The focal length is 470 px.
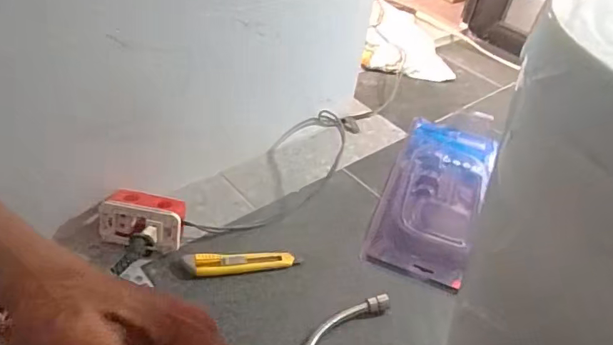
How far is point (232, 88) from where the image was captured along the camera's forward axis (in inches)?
28.18

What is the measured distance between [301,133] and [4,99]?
0.480 meters

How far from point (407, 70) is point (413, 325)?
706 millimetres

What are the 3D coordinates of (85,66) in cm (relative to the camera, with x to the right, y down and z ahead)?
(-26.4, -12.7, 56.4)

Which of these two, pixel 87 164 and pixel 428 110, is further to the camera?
pixel 428 110

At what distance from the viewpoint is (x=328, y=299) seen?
2.078 ft

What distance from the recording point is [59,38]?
1.755 feet

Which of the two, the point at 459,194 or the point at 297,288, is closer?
the point at 297,288

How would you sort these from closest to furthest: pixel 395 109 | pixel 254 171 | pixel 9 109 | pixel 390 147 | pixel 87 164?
pixel 9 109 → pixel 87 164 → pixel 254 171 → pixel 390 147 → pixel 395 109

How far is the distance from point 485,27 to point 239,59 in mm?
935

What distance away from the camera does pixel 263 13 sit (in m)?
0.680

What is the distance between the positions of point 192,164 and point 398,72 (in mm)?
627

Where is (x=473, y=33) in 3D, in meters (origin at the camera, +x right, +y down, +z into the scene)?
(0.486, -0.404, 1.372)

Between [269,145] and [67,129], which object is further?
[269,145]

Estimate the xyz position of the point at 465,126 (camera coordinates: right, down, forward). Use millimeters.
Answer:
(337, -97, 998)

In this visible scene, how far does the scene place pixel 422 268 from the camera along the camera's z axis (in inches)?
26.97

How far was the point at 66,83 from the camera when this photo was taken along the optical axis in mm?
569

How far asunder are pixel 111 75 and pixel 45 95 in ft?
0.264

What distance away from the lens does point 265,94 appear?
783 mm

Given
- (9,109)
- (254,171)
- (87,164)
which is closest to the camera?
(9,109)

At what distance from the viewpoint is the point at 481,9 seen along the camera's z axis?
4.435ft

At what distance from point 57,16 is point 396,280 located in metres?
0.538

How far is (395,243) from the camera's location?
2.328 ft
